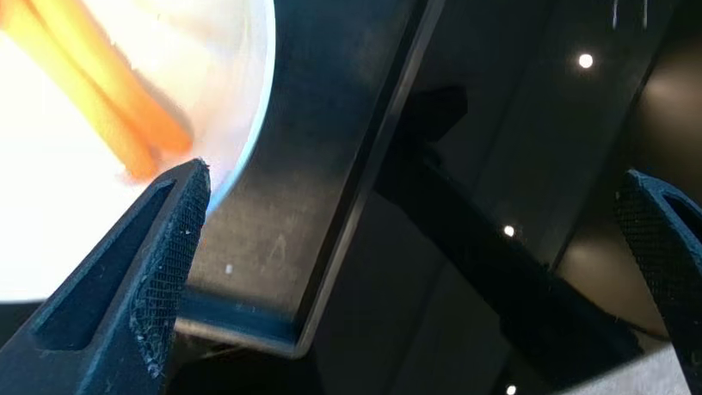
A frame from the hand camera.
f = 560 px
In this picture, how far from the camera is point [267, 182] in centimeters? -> 17.6
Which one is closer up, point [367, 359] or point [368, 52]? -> point [368, 52]
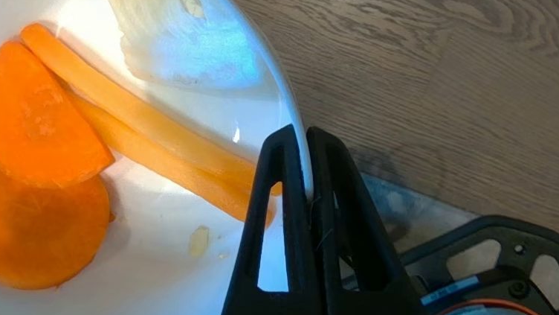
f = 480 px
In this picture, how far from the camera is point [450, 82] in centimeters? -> 75.4
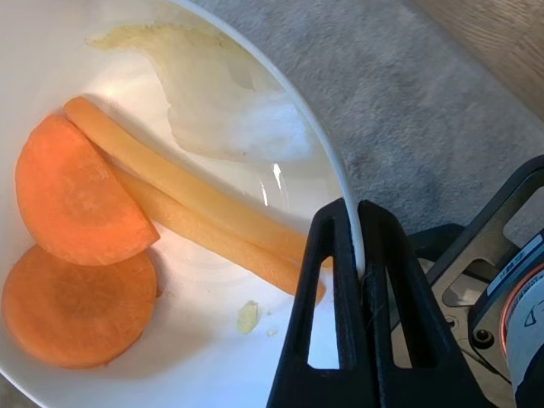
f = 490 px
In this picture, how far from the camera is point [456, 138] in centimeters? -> 73.9
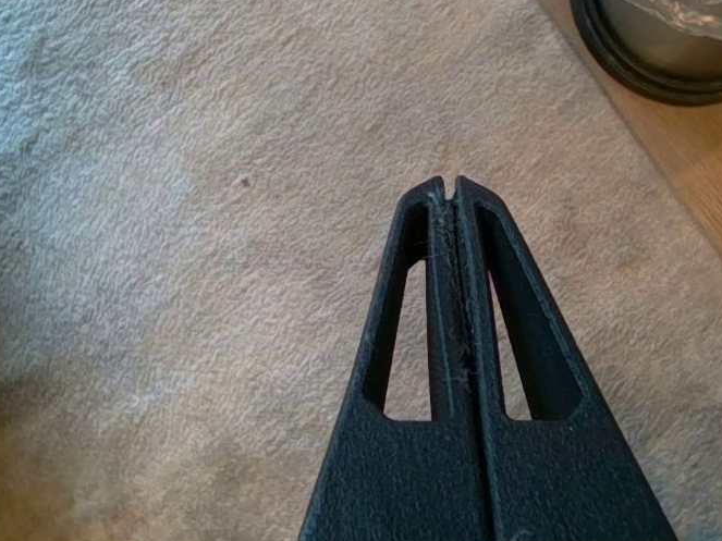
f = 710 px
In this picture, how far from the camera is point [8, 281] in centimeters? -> 67.5
